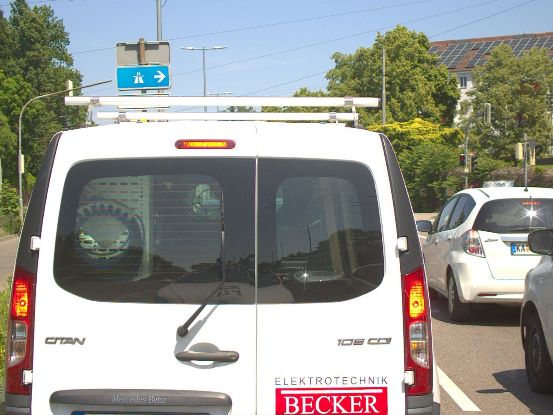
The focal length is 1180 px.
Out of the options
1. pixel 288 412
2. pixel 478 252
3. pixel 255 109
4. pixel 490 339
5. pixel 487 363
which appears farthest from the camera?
pixel 478 252

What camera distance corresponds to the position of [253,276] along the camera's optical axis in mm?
4444

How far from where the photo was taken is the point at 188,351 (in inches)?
173

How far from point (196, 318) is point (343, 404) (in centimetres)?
63

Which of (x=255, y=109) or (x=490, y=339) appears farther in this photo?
(x=490, y=339)

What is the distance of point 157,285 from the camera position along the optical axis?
483cm

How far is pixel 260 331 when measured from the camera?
441cm

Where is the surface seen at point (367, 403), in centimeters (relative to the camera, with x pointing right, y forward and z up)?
(34, 444, -73)

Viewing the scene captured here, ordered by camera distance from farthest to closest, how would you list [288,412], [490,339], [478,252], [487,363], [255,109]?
[478,252]
[490,339]
[487,363]
[255,109]
[288,412]

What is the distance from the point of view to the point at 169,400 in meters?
4.38

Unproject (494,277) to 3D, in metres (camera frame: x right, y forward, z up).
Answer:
(2.34, 12.77, -0.75)

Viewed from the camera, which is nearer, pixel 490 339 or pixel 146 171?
pixel 146 171

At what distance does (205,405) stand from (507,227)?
10385 mm

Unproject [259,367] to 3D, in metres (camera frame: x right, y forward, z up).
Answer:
(-0.06, 4.41, -0.59)

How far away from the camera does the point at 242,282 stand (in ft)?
14.3

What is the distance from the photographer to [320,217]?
193 inches

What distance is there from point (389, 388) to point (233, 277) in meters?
0.72

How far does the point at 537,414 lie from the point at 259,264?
4260 mm

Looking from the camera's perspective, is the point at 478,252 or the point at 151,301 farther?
the point at 478,252

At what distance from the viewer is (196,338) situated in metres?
4.33

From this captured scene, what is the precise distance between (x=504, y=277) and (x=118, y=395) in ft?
29.3

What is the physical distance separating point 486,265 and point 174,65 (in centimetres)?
1487

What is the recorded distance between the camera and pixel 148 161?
14.8ft
